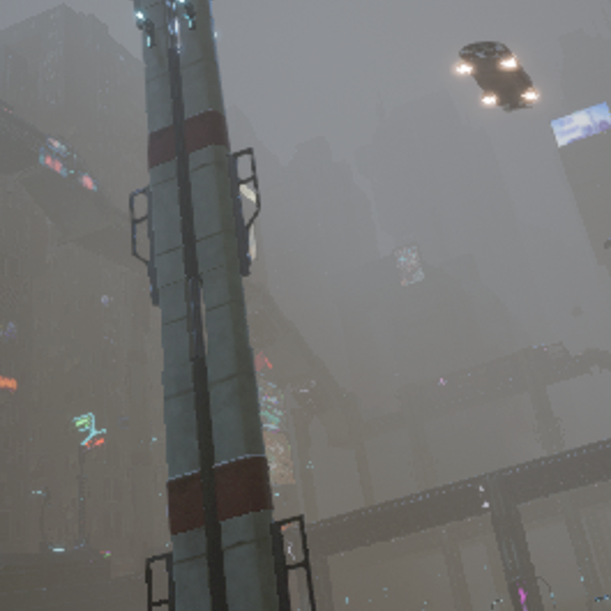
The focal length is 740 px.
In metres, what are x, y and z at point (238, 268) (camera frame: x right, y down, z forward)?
(-1.49, -1.04, 18.58)

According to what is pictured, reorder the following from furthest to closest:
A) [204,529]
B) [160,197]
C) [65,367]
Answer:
[65,367]
[160,197]
[204,529]

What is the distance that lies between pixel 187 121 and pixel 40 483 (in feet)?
198

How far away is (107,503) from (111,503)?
3.12 ft

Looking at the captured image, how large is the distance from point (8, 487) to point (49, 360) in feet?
58.6

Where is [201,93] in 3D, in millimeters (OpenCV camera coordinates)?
(-2712, -5862, 20111)

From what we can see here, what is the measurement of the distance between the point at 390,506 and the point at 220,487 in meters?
35.3

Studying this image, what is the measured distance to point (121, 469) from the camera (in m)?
75.2

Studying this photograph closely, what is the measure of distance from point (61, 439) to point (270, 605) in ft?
210

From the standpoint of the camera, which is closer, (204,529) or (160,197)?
(204,529)

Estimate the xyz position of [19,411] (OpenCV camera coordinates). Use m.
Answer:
(-22.84, 7.91, 68.56)

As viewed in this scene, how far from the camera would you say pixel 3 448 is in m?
64.1

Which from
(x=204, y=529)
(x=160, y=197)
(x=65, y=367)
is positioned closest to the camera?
(x=204, y=529)

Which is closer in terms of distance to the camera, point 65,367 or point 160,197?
point 160,197

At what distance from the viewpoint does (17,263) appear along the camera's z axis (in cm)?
7035

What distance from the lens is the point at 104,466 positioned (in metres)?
73.3

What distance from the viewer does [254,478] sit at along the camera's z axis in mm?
16598

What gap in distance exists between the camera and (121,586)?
56.5 metres

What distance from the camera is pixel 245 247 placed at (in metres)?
18.6

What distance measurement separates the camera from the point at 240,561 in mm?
16206

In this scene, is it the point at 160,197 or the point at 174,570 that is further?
the point at 160,197

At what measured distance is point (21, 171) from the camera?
203ft

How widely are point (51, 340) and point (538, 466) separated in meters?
54.7
